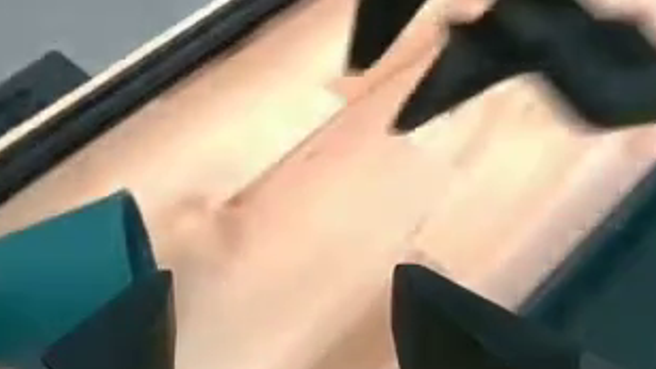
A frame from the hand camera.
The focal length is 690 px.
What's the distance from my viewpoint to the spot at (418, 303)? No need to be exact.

0.10m

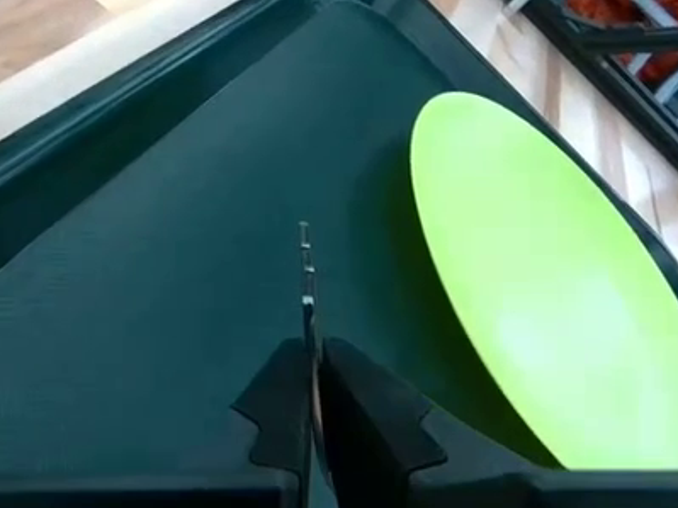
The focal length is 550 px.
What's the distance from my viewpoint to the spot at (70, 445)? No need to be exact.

0.12m

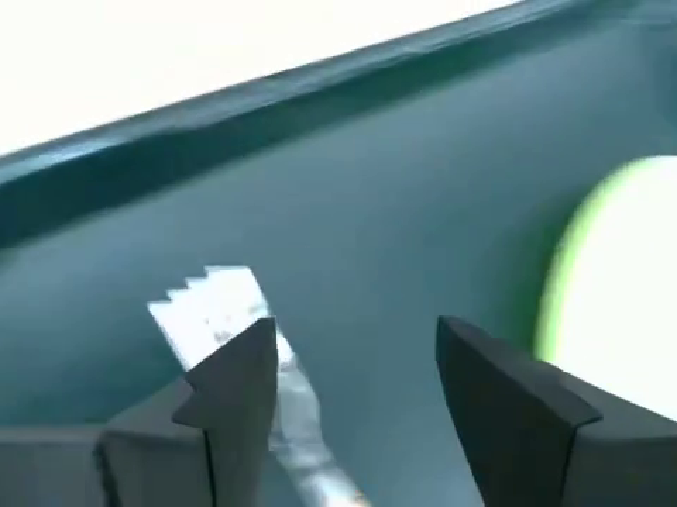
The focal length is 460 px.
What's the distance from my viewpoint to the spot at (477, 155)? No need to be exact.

0.22m

